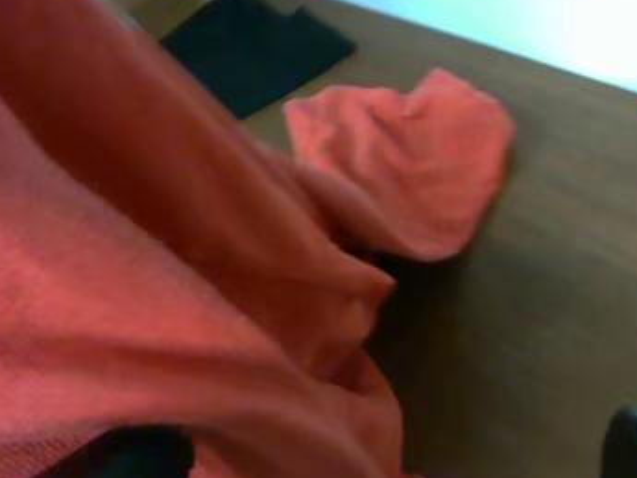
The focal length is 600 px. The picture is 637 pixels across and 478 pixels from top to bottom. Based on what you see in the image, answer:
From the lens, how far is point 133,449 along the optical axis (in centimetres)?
8.2

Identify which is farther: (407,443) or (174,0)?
(174,0)

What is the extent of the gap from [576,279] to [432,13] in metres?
0.332

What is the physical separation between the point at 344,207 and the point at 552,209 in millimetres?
146

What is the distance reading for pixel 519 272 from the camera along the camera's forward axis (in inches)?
14.79

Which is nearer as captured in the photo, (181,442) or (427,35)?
(181,442)

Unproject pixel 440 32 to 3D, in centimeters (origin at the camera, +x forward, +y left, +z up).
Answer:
(57.9, -12.2, 20.6)

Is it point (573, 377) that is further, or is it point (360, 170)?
point (360, 170)

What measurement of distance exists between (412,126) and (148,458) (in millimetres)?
408

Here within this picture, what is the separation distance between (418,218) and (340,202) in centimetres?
7.1

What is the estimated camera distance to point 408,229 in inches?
15.97

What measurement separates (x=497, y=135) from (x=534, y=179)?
0.045 m

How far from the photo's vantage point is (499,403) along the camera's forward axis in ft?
1.075

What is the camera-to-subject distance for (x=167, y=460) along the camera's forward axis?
9.2cm

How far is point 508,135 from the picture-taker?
44.0 cm

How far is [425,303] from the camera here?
38.7 centimetres

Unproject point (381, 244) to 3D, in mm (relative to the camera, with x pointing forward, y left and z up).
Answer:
(382, -41, -3)

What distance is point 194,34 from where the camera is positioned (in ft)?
2.402

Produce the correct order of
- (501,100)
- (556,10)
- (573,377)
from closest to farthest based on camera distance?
(573,377)
(556,10)
(501,100)

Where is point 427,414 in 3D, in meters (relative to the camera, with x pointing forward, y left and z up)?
(0.340, -0.063, -0.100)

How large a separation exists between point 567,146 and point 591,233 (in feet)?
0.276

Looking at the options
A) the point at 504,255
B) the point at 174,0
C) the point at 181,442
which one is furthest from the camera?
the point at 174,0

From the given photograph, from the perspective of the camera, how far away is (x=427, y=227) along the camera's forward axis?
16.15 inches
